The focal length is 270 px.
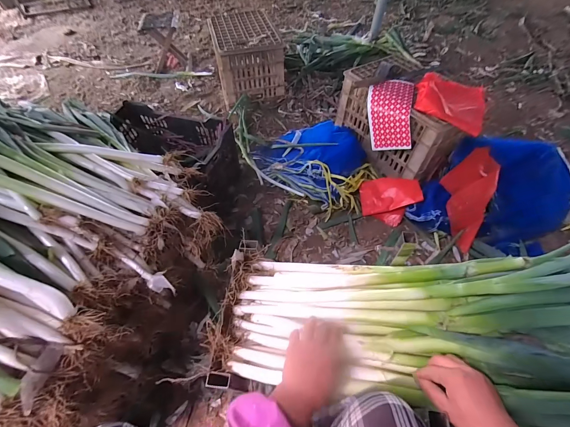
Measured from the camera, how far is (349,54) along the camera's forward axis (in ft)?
5.580

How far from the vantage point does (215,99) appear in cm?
154.6

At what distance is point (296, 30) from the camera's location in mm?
2079

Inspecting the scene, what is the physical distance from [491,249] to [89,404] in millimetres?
1145

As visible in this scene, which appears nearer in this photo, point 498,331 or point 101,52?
point 498,331

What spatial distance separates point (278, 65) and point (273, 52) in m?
0.068

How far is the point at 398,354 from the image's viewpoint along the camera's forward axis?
464 millimetres

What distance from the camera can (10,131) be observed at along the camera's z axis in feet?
2.208

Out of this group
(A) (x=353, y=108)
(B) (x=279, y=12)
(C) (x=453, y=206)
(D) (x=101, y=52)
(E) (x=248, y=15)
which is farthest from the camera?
(B) (x=279, y=12)

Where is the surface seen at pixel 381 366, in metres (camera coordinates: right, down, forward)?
(0.164, 0.261, 0.461)

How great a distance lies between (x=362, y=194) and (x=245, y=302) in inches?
27.10

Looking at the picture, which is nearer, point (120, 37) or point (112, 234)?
point (112, 234)

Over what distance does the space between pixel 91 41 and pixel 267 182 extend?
6.261 feet

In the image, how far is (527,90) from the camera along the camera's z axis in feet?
5.230

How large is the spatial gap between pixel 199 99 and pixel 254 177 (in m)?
0.711

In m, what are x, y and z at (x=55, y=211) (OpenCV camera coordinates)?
(-0.524, -0.005, 0.616)

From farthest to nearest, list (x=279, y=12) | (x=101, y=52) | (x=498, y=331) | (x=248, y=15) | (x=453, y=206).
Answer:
(x=279, y=12)
(x=101, y=52)
(x=248, y=15)
(x=453, y=206)
(x=498, y=331)

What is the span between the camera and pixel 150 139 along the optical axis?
115.6 centimetres

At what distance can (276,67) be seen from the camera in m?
1.382

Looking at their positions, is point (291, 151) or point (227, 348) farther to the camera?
point (291, 151)

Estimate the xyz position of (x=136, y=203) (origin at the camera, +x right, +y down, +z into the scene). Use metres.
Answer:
(-0.392, -0.026, 0.709)

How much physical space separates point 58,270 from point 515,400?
2.776 feet

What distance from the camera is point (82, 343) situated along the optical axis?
50.0 centimetres
